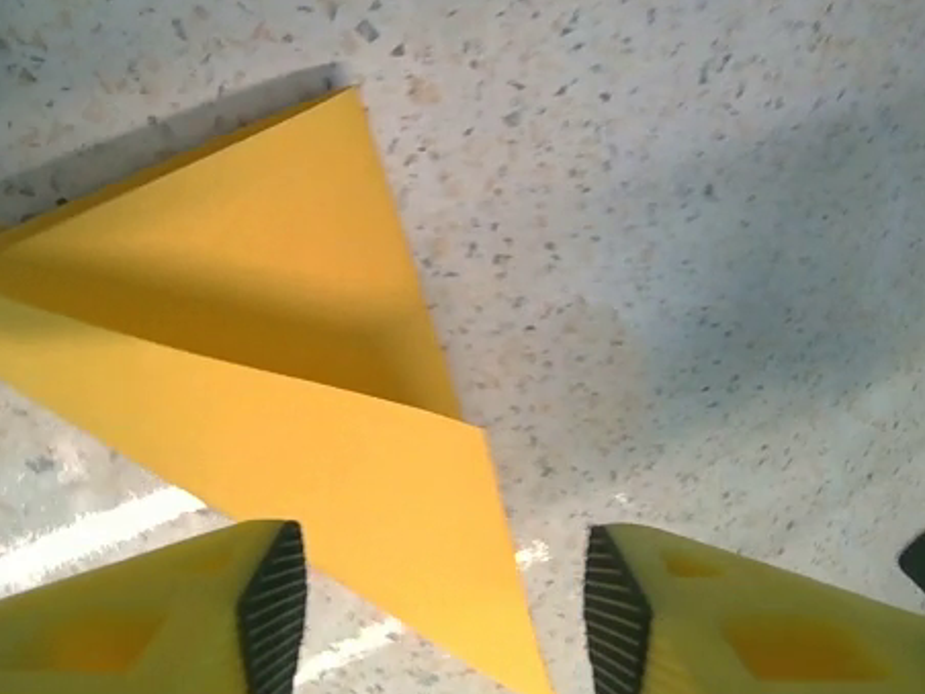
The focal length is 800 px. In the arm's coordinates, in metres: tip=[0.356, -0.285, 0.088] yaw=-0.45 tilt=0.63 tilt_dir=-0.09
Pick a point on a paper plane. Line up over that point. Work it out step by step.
Paper plane: at (250, 318)
Spot straight below the gripper: (233, 363)
Offset right in the picture ≈ 0.004 m
Offset up in the picture ≈ 0.008 m
Picture right, in the arm's axes = (cos(yaw), sin(yaw)) = (cos(-0.45), sin(-0.45)) = (0.900, -0.435)
Picture up, in the arm's axes = (-sin(yaw), cos(yaw)) = (0.435, 0.900)
Move = offset right × picture right + offset up × picture up = 0.004 × (0.900, -0.435) + 0.008 × (0.435, 0.900) = (0.007, 0.005) m
New position = tip + move = (0.356, -0.285) + (0.007, 0.005) = (0.363, -0.280) m
Length of the move = √(0.007² + 0.005²) = 0.009 m
Lined up to begin with (within 0.02 m)? 0.009 < 0.02, so yes
